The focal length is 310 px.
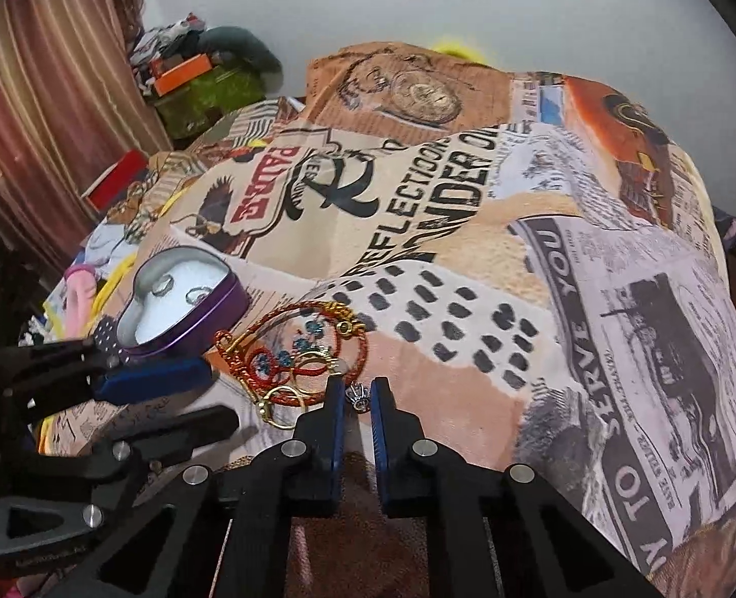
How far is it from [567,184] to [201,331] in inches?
11.64

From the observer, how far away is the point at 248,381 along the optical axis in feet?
0.443

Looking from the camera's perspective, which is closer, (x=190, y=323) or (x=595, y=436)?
(x=595, y=436)

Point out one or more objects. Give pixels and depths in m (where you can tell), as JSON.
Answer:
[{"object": "curtain", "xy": [31, 127]}, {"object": "small silver charm", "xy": [359, 399], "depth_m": 0.126}, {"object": "printed blanket", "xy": [514, 279], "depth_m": 0.152}]

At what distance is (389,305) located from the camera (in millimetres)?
151

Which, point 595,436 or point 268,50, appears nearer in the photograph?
point 595,436

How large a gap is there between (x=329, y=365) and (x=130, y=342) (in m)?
0.152

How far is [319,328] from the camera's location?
0.148 metres

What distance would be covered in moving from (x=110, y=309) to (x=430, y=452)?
32.2 centimetres

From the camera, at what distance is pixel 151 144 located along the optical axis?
130.7 centimetres

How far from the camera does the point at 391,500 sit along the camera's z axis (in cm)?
6.3

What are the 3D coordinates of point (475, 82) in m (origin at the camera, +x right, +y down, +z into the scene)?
(0.229, -0.449, 0.511)

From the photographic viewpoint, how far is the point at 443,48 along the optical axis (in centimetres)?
98.2

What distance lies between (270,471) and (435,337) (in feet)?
0.313

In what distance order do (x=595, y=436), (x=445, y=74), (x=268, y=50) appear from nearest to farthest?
(x=595, y=436), (x=445, y=74), (x=268, y=50)

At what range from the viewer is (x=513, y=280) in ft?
0.497

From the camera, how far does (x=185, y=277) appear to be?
0.216 meters

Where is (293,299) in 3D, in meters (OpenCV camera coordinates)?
(-0.051, 0.000, 0.213)
